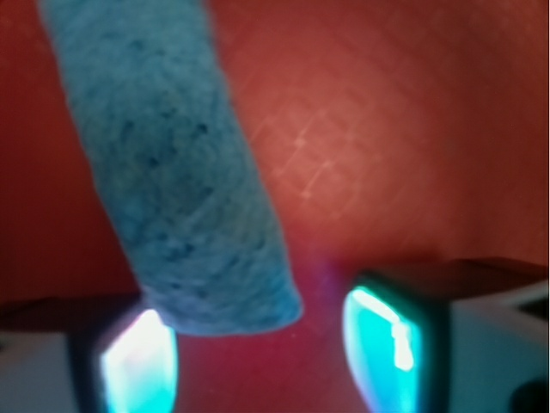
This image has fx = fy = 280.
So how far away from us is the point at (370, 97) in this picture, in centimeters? 7.2cm.
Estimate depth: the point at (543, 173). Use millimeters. 76mm.
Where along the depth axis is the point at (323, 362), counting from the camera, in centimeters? 7.9cm.
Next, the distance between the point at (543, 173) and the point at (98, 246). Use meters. 0.128m.
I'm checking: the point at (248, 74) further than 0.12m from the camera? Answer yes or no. No.
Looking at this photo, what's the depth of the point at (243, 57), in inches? 2.7in.
